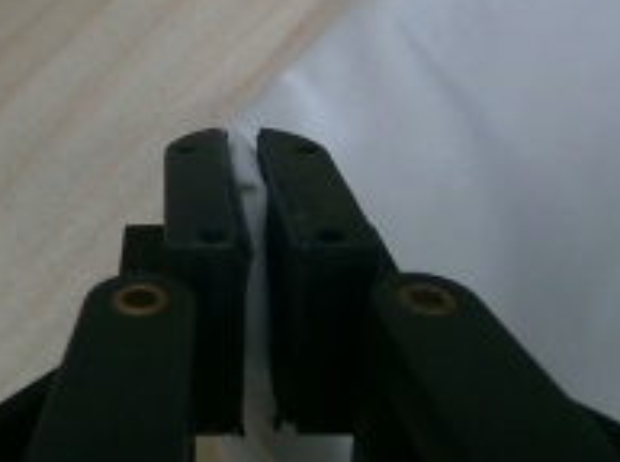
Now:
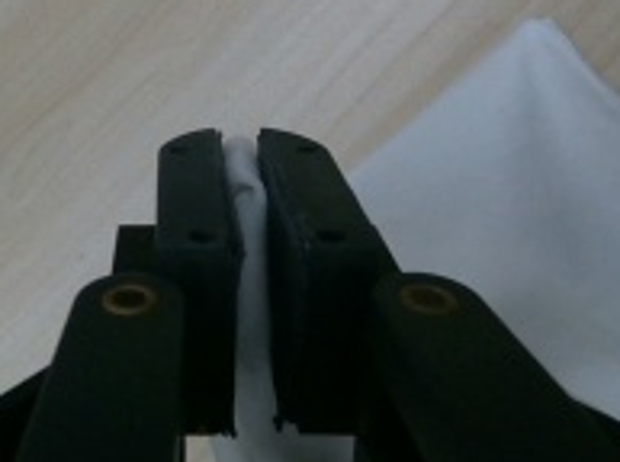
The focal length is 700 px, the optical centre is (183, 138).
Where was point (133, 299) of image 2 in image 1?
on the gripper
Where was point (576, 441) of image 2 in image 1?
on the gripper
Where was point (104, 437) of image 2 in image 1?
on the gripper
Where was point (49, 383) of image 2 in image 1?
on the gripper
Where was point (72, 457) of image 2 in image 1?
on the gripper
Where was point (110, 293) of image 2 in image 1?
on the gripper
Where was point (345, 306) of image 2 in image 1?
on the gripper
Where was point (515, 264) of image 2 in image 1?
out of view
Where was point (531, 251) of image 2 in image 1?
out of view
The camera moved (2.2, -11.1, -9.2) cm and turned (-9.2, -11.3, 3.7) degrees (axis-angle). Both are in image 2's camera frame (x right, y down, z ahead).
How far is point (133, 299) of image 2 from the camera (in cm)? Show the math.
In image 1: it moves with the camera, so can't triangulate
Depth by eye: about 7.3 cm
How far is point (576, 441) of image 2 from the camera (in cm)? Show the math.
In image 1: it moves with the camera, so can't triangulate
Depth by eye: about 5.0 cm
